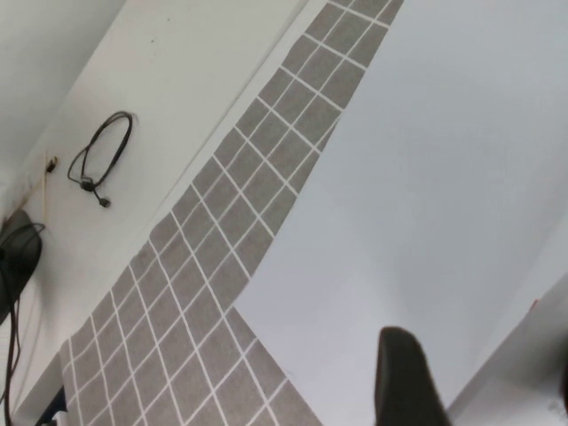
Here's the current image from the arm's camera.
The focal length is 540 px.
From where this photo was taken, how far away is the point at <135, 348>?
51 centimeters
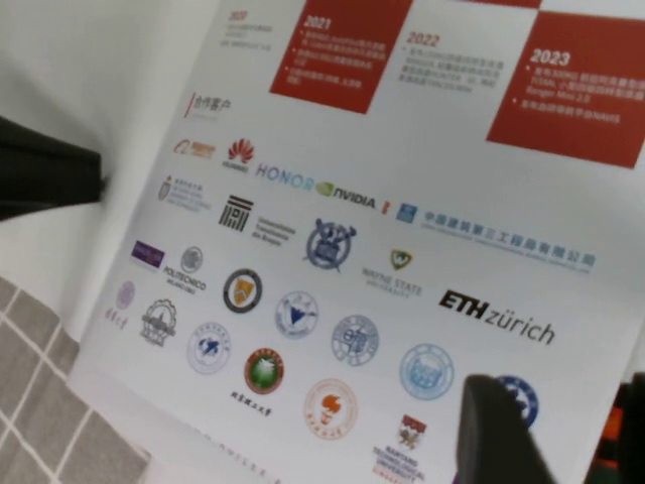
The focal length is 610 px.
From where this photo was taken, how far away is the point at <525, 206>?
18 centimeters
